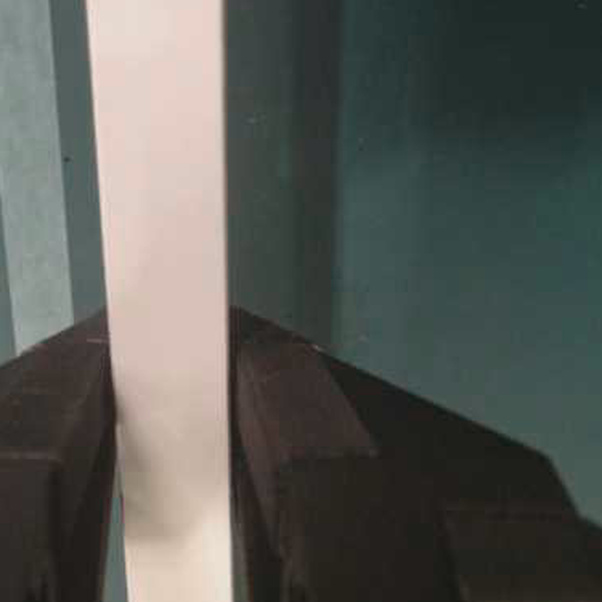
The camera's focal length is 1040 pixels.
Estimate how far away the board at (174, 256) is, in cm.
12.7
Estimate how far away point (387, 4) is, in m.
0.182
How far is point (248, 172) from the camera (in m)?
0.194
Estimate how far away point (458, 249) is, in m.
0.199
